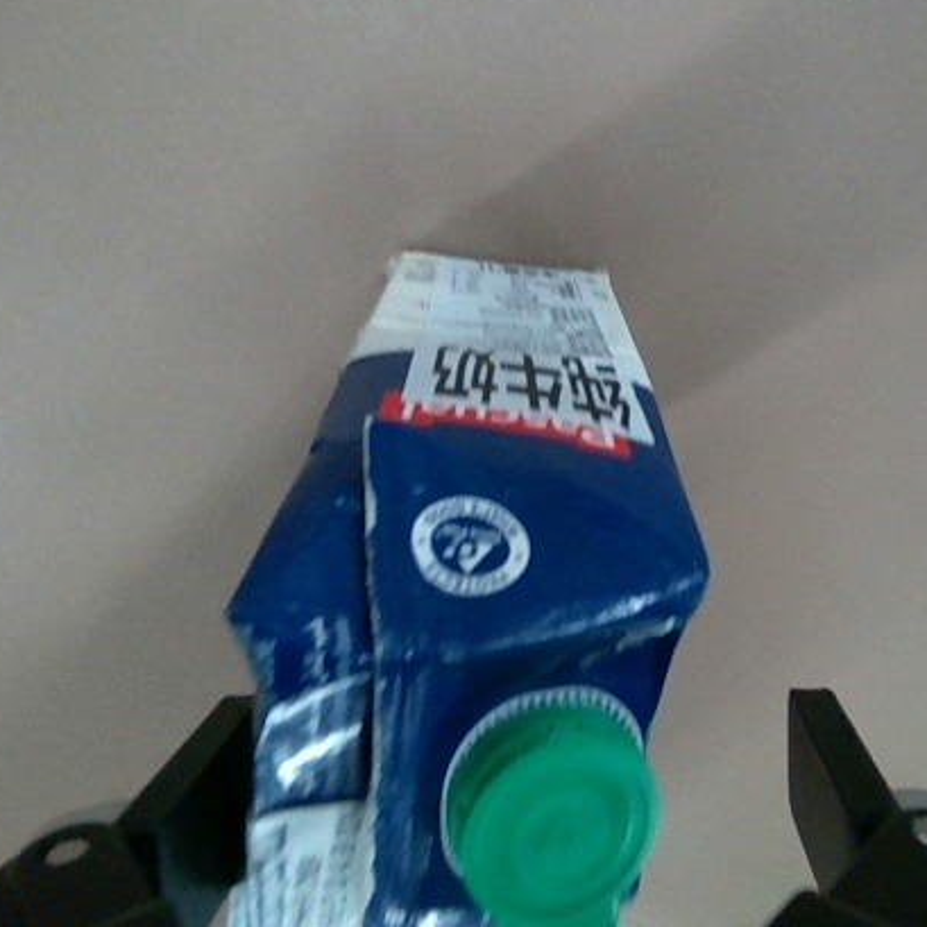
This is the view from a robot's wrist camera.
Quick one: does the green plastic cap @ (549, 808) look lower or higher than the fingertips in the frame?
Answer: The green plastic cap @ (549, 808) is lower in the frame.
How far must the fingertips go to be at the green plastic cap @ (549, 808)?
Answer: About 42 mm from the green plastic cap @ (549, 808).
